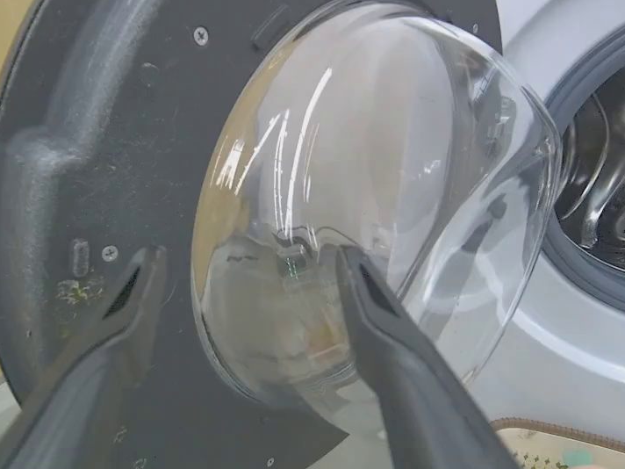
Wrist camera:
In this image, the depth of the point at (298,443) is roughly 0.371 metres.
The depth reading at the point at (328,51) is 0.228 metres.
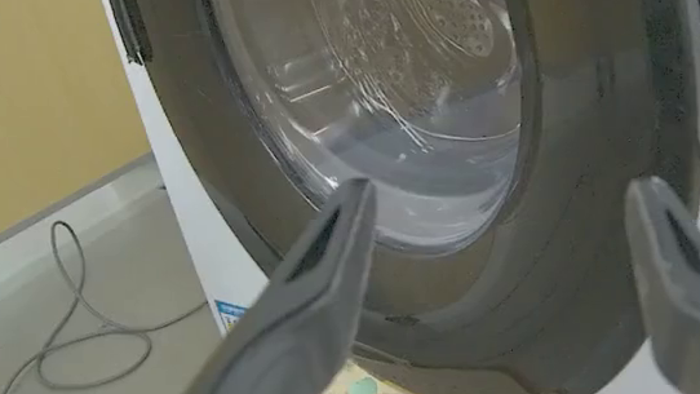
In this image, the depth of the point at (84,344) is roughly 1.019 metres.
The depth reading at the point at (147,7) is 0.541 metres.
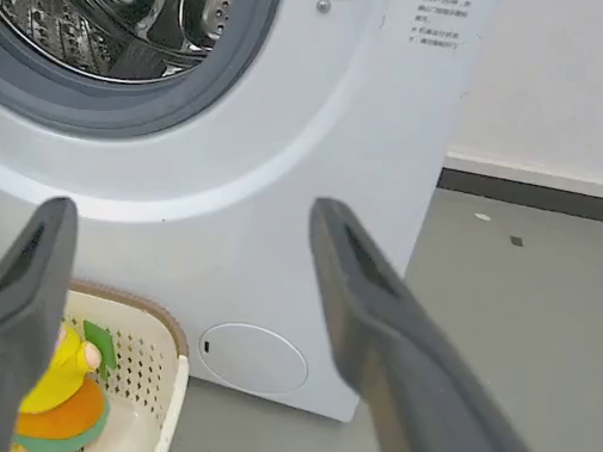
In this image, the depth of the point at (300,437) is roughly 0.673 metres.
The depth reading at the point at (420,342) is 0.084 metres.
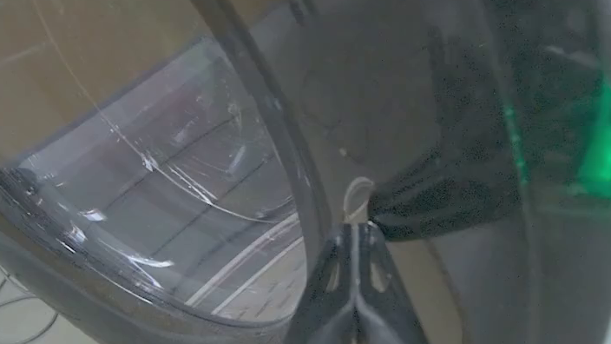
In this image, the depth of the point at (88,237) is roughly 0.358 metres.
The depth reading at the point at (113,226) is 0.360 metres.
